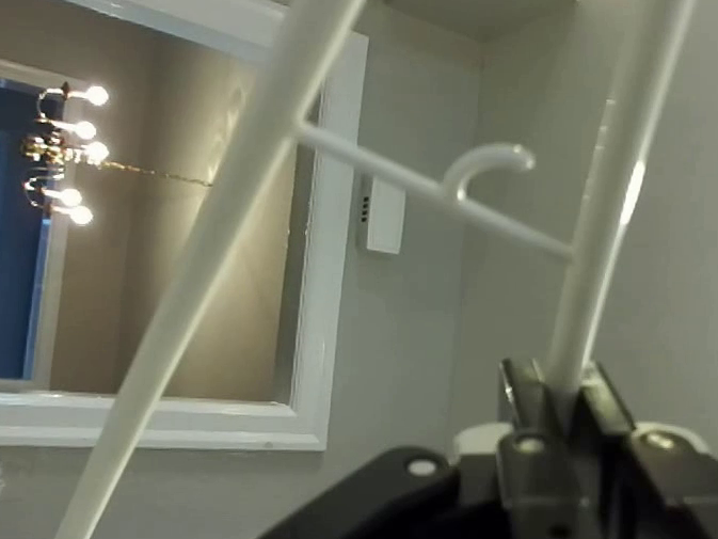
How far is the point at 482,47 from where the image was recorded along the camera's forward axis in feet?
7.410

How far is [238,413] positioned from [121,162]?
2.679 meters

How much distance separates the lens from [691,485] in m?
0.109

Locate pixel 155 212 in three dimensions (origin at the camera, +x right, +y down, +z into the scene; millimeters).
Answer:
(-1055, -290, 4201)

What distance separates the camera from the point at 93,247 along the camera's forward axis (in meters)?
4.075

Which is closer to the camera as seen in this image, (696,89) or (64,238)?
(696,89)

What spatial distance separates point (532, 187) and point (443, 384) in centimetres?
59.1

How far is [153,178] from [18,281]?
0.833 meters

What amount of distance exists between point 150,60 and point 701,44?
3.199m

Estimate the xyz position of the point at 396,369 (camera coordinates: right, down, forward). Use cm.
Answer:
(10.1, 26.7, 206.5)

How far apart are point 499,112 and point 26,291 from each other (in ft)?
9.303

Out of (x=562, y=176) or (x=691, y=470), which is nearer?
(x=691, y=470)

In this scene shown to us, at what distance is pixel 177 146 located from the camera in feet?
13.854

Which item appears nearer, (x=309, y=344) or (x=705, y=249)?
(x=705, y=249)

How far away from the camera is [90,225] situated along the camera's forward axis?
4.066 m

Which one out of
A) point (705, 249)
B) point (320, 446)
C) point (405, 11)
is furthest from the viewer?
point (405, 11)

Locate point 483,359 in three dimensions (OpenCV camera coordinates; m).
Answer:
(0.332, 0.238, 2.051)

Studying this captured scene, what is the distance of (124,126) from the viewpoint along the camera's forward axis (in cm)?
419.5

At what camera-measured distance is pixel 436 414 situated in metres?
2.129

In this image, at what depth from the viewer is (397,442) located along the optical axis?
6.755 feet

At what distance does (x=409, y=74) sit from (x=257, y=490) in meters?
1.139

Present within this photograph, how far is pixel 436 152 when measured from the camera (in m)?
2.156

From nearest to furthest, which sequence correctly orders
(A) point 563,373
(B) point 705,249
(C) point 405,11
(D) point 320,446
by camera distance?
1. (A) point 563,373
2. (B) point 705,249
3. (D) point 320,446
4. (C) point 405,11
